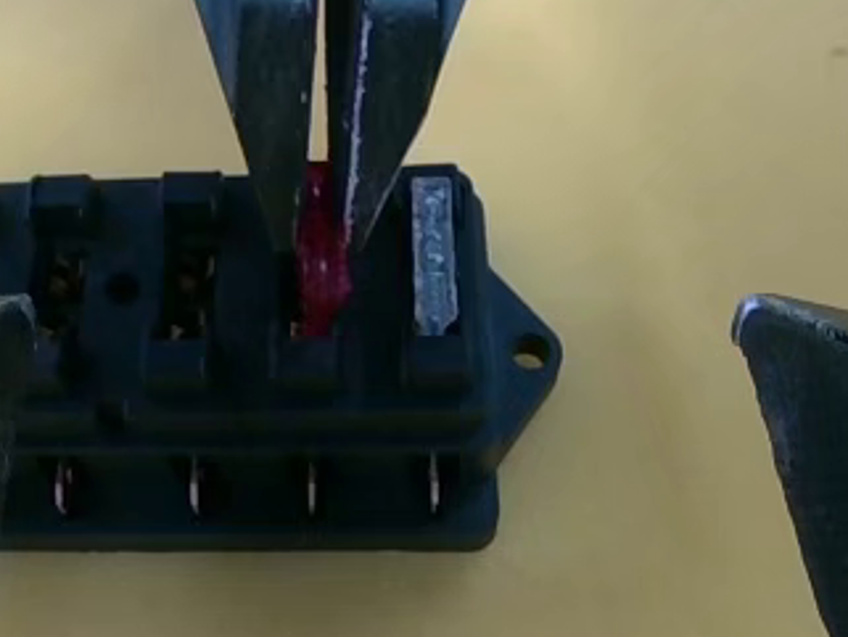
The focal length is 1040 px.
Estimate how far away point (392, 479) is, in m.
0.131
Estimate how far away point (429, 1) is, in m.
0.099
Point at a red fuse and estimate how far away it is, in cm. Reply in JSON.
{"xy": [323, 249], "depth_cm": 11.8}
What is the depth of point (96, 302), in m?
0.130
